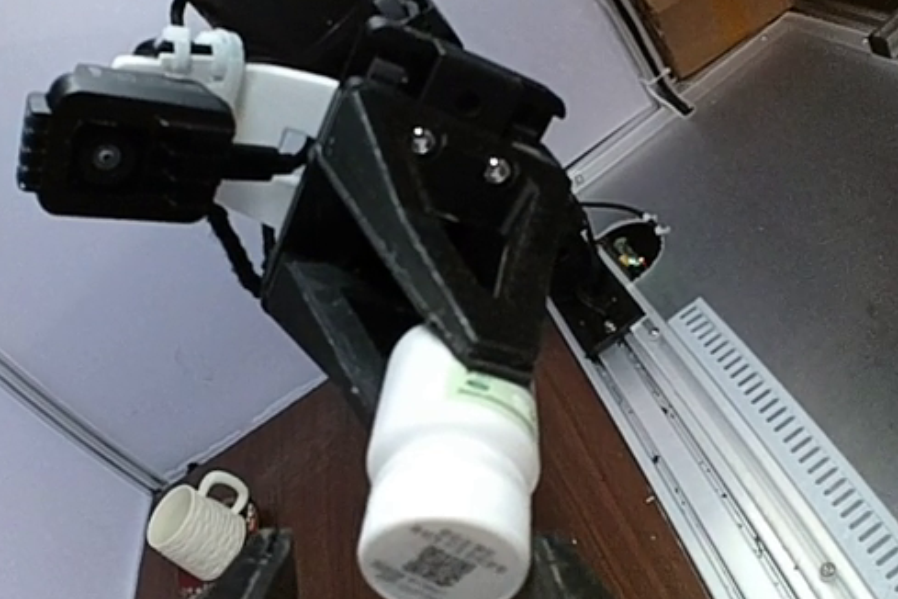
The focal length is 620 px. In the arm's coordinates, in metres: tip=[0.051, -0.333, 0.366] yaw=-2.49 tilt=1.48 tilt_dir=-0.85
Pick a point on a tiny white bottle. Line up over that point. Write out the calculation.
Tiny white bottle: pixel (445, 548)
Going straight down, the gripper lands at: (409, 561)
Error right in the image ≈ 0.013 m
Error up in the image ≈ -0.006 m (as if seen from straight overhead; perspective puts the point's pixel above the landing spot)
Image right, in the arm's axes = (cos(yaw), sin(yaw)) = (cos(-2.49), sin(-2.49)) = (-0.795, -0.606)
Image up, in the arm's axes = (-sin(yaw), cos(yaw)) = (0.606, -0.795)
Move = error right · image right + error up · image up = 0.013 · (-0.795, -0.606) + (-0.006) · (0.606, -0.795) = (-0.014, -0.003) m
New position = tip + move = (0.051, -0.333) + (-0.014, -0.003) = (0.037, -0.336) m
Length of the move = √((-0.014)² + (-0.003)²) = 0.014 m
Lined up before the move (within 0.02 m)? 0.014 < 0.02, so yes
